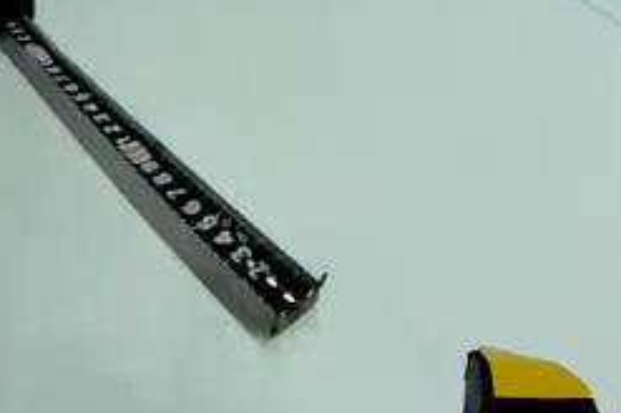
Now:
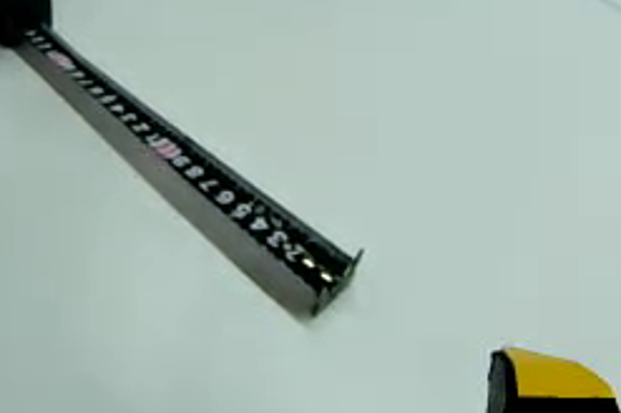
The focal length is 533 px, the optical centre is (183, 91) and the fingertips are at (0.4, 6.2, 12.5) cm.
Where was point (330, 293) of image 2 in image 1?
[291, 316]
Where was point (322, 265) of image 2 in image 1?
[285, 285]
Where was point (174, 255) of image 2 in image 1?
[141, 265]
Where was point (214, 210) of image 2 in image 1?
[179, 220]
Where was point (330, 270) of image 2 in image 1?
[293, 292]
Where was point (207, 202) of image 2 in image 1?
[172, 212]
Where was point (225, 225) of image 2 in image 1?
[188, 237]
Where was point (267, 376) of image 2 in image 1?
[232, 391]
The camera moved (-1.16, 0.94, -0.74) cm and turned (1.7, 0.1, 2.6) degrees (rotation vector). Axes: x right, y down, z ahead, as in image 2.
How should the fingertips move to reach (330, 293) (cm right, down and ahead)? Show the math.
Same point in image 1: (291, 316)
Lens distortion: significant, but it mostly cancels in the depth
Without the rotation = (291, 316) rotated by (-1.7, -0.1, -2.6) degrees = (302, 330)
Parallax in y = 330 - 293 = 37 px
Pixels from centre = 330 - 91 = 239 px
Depth = (focal length * move down - pixels from centre * move ahead) / parallax = (533 * 0.94 - 239 * (-0.74)) / 37 = (501.02 - (-176.86)) / 37 = 677.88 / 37 = 18.3 cm
Right of the camera ≈ 5.4 cm
Down from the camera ≈ 7.5 cm
From the fingertips = (right, down, depth) - fingertips = (5.4, 7.5, 18.3) - (0.4, 6.2, 12.5) = (5.0, 1.3, 5.8) cm
Between the fingers? no
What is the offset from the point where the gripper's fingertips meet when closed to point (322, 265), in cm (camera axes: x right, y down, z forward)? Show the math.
Same point in image 1: (285, 285)
Lens distortion: significant, but it mostly cancels in the depth
Without the rotation = (285, 285) rotated by (-1.7, -0.1, -2.6) degrees = (294, 298)
Parallax in y = 298 - 265 = 33 px
Pixels from centre = 298 - 91 = 207 px
Depth = (focal length * move down - pixels from centre * move ahead) / parallax = (533 * 0.94 - 207 * (-0.74)) / 33 = (501.02 - (-153.18)) / 33 = 654.2 / 33 = 19.8 cm
Right of the camera ≈ 5.5 cm
Down from the camera ≈ 6.8 cm
From the fingertips = (right, down, depth) - fingertips = (5.5, 6.8, 19.8) - (0.4, 6.2, 12.5) = (5.1, 0.6, 7.3) cm
Between the fingers? no
